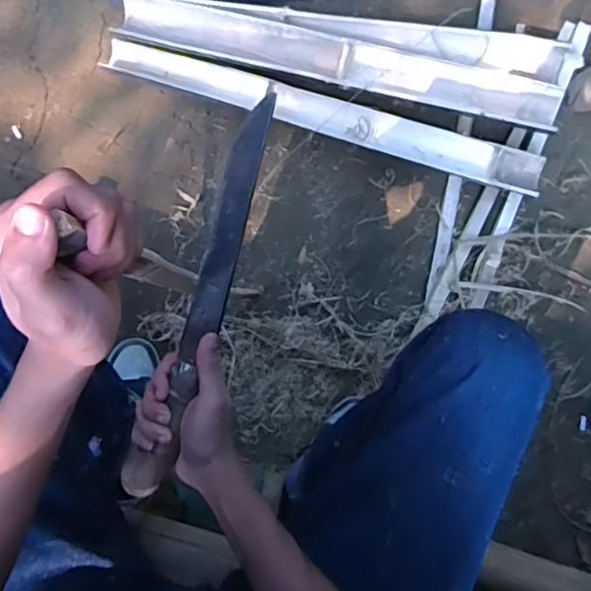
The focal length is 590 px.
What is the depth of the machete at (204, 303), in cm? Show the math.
Opposite edges: (275, 92), (138, 497)
True span ≈ 36.5 cm
Apparent span = sqrt((275 - 138)^2 + (497 - 92)^2) = 428 px
Distance = focal length * true span / apparent span = 590 * 36.5 / 428 = 50.3 cm
